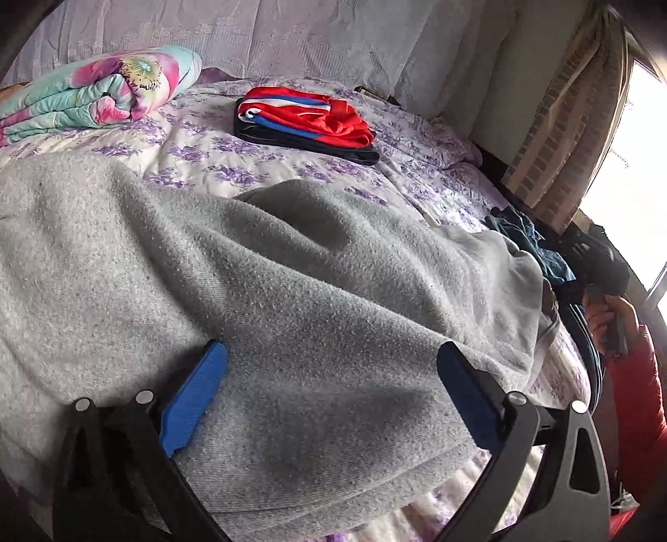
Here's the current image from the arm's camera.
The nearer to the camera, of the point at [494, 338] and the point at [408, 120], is the point at [494, 338].
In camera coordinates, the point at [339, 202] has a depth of 0.151 meters.
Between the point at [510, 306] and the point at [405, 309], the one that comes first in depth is the point at [405, 309].
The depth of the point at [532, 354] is 0.169 meters.
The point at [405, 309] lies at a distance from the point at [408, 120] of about 0.795 meters.
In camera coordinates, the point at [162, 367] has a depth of 0.081 meters.
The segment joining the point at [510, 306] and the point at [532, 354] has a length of 0.058 meters.
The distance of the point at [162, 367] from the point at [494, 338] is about 0.220 meters.
